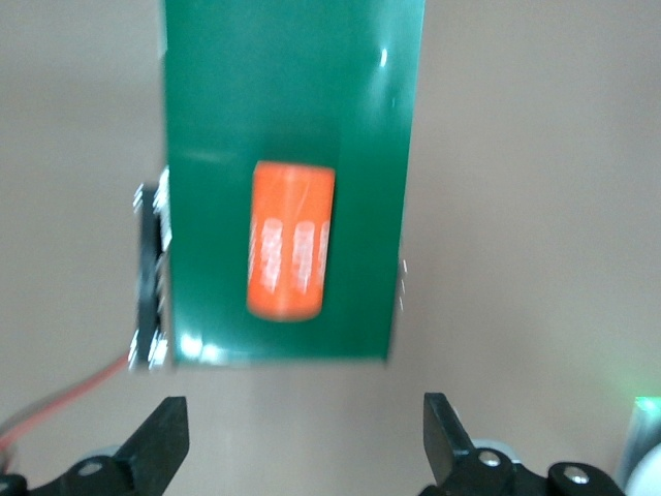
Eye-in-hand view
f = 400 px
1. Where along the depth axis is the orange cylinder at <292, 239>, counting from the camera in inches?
9.5 in.
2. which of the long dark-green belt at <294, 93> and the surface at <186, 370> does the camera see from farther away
The surface at <186, 370>.
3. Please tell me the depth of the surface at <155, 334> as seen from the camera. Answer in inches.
10.7 in.
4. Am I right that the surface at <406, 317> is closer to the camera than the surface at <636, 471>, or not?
Yes.
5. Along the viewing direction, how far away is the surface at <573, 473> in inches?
3.8 in.
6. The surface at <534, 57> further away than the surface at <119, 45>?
Yes.
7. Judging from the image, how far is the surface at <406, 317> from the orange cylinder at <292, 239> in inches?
6.7 in.
